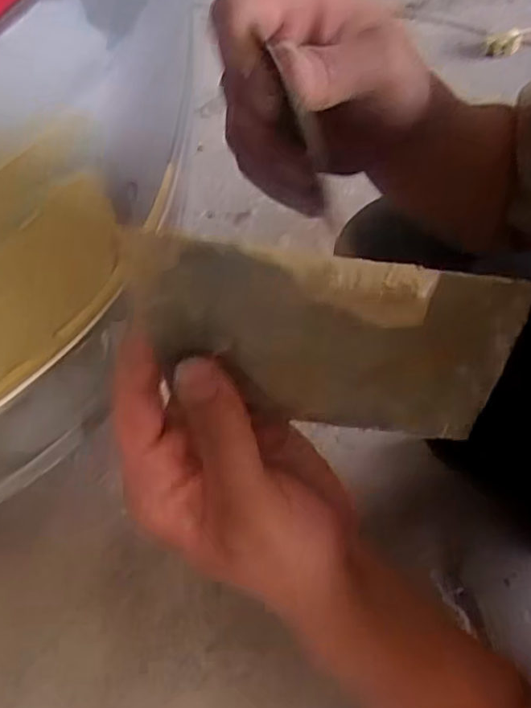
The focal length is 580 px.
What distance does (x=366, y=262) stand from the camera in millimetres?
195

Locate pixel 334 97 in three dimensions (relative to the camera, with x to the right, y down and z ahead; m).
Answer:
(0.029, -0.107, 0.245)

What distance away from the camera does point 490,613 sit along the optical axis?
0.74 m

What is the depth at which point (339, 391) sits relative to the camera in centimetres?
22.8

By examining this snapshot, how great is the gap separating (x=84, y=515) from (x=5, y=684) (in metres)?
0.22

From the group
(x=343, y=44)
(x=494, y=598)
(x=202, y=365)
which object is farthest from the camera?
(x=494, y=598)

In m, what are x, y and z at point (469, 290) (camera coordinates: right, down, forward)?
(0.070, -0.022, 0.199)

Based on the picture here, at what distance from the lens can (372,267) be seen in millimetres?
194

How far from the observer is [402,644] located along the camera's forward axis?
1.231 ft

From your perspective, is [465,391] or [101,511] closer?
[465,391]

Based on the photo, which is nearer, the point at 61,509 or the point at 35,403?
the point at 35,403

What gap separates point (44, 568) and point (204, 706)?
274 mm

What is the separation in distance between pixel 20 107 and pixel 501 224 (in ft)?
1.26

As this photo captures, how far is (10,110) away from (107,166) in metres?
0.09

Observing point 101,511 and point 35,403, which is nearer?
point 35,403

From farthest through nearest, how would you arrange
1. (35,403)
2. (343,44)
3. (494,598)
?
(494,598)
(35,403)
(343,44)

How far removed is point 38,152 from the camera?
0.35m

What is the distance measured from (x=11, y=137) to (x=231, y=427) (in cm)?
24.1

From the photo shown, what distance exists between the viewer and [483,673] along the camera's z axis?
13.94 inches

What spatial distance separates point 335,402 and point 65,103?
294mm

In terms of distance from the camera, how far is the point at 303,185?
25.0 cm

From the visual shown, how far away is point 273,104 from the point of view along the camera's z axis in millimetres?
224

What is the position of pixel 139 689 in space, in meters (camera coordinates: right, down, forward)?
(-0.157, 0.420, 0.713)
